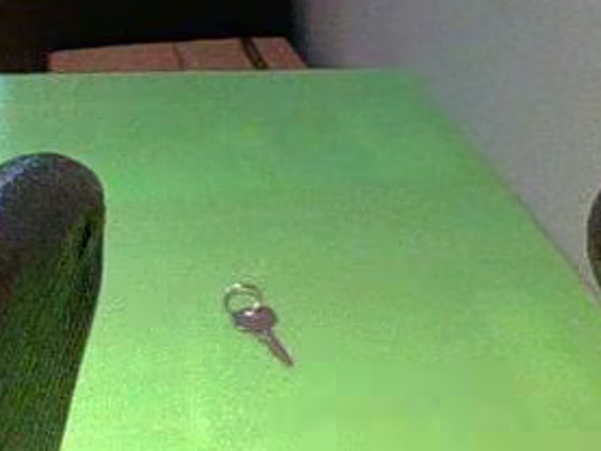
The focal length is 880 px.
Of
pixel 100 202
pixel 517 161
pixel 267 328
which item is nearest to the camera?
pixel 100 202

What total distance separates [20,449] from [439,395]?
389 mm

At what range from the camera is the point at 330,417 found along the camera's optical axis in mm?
433

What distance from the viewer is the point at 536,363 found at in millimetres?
472

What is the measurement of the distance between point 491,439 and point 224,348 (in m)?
0.144

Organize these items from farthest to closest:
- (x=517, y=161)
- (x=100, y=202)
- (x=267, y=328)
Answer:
(x=517, y=161) > (x=267, y=328) > (x=100, y=202)

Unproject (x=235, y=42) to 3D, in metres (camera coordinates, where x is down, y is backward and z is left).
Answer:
(-0.231, -1.081, 0.083)

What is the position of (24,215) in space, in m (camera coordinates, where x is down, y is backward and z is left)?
(-0.001, -0.083, 0.026)

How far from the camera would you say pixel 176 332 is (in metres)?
0.479

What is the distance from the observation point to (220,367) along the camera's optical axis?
0.459 meters

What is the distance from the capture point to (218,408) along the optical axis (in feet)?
1.428

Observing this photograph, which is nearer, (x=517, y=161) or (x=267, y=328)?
(x=267, y=328)

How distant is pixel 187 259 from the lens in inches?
21.09

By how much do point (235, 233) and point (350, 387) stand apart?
0.492 feet

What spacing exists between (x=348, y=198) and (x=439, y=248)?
8.0 cm

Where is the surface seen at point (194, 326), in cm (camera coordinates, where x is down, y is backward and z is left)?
(5.4, -48.3, 5.8)

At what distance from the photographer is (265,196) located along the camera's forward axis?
603 millimetres

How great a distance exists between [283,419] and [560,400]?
0.141 m

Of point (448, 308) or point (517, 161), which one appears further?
point (517, 161)

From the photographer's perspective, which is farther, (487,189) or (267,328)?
(487,189)

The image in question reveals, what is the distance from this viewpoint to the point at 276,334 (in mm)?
481

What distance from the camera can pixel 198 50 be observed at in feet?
3.461

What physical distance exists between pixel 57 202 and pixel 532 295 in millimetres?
465
